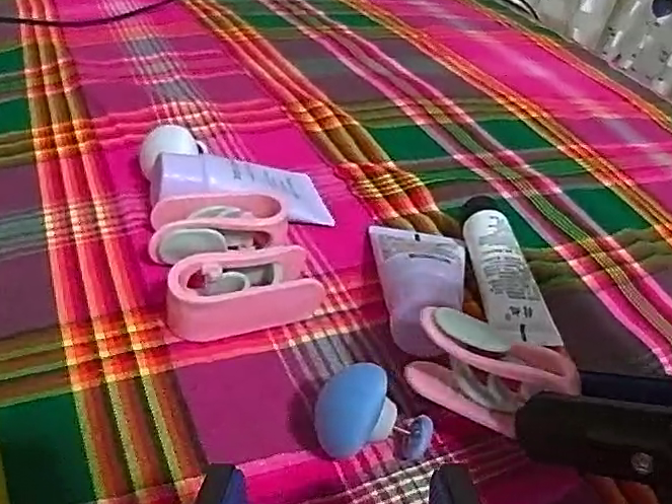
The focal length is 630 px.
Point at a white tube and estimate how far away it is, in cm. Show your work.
Pixel: (419, 269)
Edges: (382, 289), (462, 297)
Apparent span = √((462 - 382)² + (297 - 289)²) = 80 px
True span ≈ 2.6 cm
Distance from the camera = focal length × true span / apparent span = 630 × 2.6 / 80 = 20.5 cm
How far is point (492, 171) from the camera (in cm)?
29.6
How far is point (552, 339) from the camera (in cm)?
21.0
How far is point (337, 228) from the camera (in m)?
0.242
